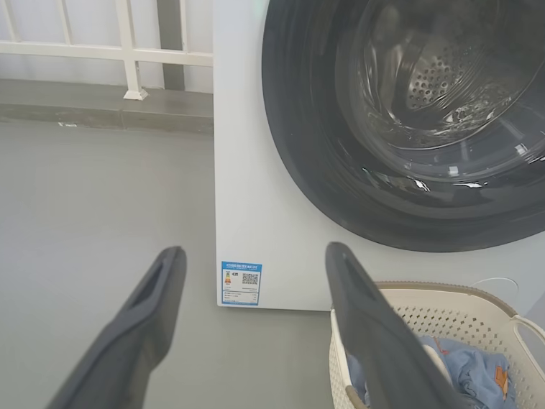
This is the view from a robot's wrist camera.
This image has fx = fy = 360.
Between the blue label sticker at column 241, row 274 and the white railing at column 108, row 51, what's the distance in metres? Round it.

0.94

Could you tell me whether the blue label sticker would fit into a gap 0.03 m wide? Reply YES or NO.

NO

Say the depth of the white railing at column 108, row 51. [metres] Round it.

1.15

